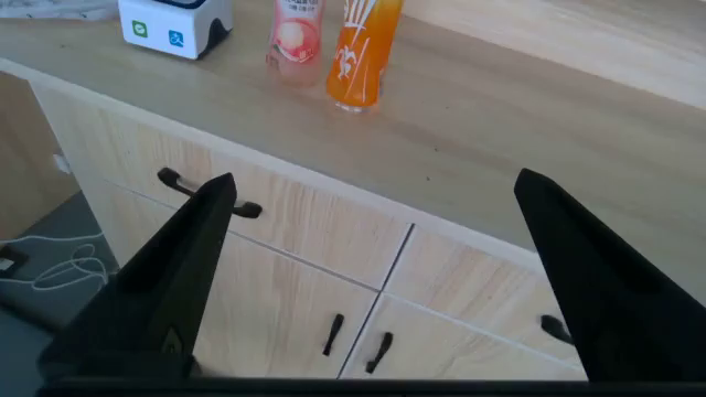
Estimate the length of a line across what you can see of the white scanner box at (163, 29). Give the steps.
Actual size ≈ 13.4 cm
Opposite edges: (122, 29), (231, 29)
Size in the image = 231 - 122 = 109 px
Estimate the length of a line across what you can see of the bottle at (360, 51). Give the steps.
Actual size ≈ 5.4 cm
Opposite edges: (337, 45), (387, 58)
Size in the image = √((387 - 337)² + (58 - 45)²) = 52 px
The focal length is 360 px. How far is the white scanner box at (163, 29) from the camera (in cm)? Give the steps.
Distance = focal length · actual size / size in the image = 360 · 13.4 / 109 = 44.3 cm
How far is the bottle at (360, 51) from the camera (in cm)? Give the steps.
Distance = focal length · actual size / size in the image = 360 · 5.4 / 52 = 37.4 cm
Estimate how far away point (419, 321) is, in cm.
49.7
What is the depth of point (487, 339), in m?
0.488
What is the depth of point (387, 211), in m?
0.355
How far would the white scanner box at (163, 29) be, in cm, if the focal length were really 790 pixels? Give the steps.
Distance = focal length · actual size / size in the image = 790 · 13.4 / 109 = 97.1 cm
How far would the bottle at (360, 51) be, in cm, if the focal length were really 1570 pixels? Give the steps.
Distance = focal length · actual size / size in the image = 1570 · 5.4 / 52 = 163.0 cm
